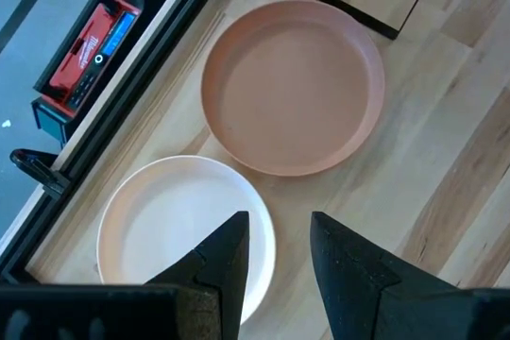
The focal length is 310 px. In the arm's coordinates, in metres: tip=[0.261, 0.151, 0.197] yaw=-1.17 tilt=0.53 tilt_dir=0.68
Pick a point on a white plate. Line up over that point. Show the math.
White plate: at (175, 201)
Going straight down, the gripper lands at: (299, 223)
Error right in the picture ≈ -0.132 m
Error up in the picture ≈ 0.023 m
Picture right, in the arm's axes = (cos(yaw), sin(yaw)) = (cos(-1.17), sin(-1.17)) = (0.390, -0.921)
Picture up, in the arm's axes = (-sin(yaw), cos(yaw)) = (0.921, 0.390)
Move = error right × picture right + error up × picture up = -0.132 × (0.390, -0.921) + 0.023 × (0.921, 0.390) = (-0.030, 0.131) m
New position = tip + move = (0.261, 0.151) + (-0.030, 0.131) = (0.231, 0.282) m
Length of the move = √((-0.030)² + 0.131²) = 0.134 m
Already lined up (within 0.02 m)? 0.134 ≥ 0.02, so no
